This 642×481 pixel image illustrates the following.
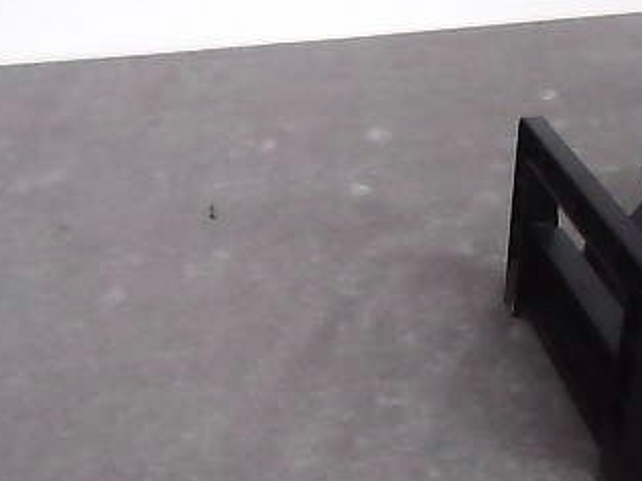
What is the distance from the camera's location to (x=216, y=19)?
27.89 inches

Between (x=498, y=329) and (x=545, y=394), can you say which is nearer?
(x=545, y=394)

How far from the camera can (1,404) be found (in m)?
0.340

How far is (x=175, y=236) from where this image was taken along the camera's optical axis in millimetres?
455

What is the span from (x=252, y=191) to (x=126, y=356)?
15.4 centimetres

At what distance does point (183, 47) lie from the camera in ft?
2.352

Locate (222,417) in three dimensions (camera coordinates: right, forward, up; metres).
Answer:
(-0.035, 0.327, -0.064)

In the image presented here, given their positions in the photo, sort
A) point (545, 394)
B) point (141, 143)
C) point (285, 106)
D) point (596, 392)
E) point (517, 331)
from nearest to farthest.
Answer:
1. point (596, 392)
2. point (545, 394)
3. point (517, 331)
4. point (141, 143)
5. point (285, 106)

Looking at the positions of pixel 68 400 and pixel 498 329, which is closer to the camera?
pixel 68 400

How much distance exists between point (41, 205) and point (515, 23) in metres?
0.402

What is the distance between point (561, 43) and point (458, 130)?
0.172 meters

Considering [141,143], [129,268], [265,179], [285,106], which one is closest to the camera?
[129,268]

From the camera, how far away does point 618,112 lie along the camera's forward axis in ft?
1.826

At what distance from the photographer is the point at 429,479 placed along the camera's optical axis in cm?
29.3

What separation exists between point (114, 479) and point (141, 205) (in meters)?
0.213

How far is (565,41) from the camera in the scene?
0.680 meters

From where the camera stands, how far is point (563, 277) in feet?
1.060

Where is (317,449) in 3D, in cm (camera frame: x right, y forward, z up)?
(-0.1, 30.9, -7.1)

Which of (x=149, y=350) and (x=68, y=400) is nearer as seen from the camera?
(x=68, y=400)

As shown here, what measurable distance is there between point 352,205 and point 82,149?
0.624ft

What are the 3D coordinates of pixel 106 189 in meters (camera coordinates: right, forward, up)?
(-0.118, 0.509, 0.028)

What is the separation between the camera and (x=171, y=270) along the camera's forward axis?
424 mm

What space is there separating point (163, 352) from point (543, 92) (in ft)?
1.097
